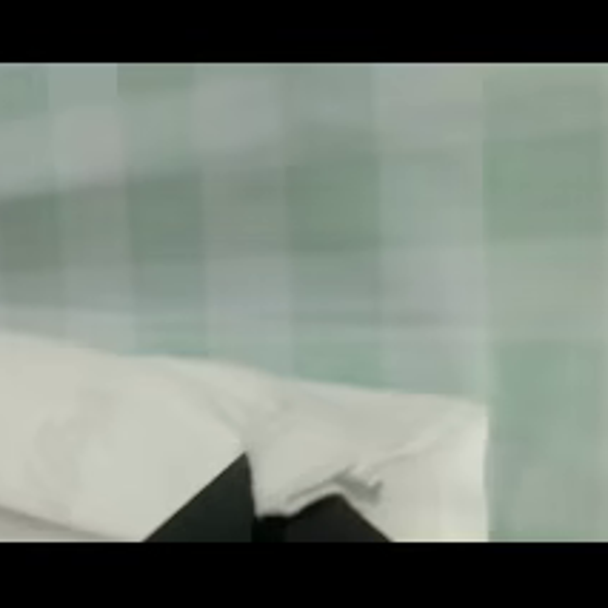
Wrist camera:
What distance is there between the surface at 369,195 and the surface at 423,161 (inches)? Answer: ~1.0 inches.
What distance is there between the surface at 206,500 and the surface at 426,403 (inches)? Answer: ~5.6 inches.
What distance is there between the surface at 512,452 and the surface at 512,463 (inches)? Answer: ~0.2 inches.
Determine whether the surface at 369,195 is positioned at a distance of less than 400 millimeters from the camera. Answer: Yes.
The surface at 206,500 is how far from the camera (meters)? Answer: ~0.148 meters.
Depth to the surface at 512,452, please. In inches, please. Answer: ~10.2 inches.
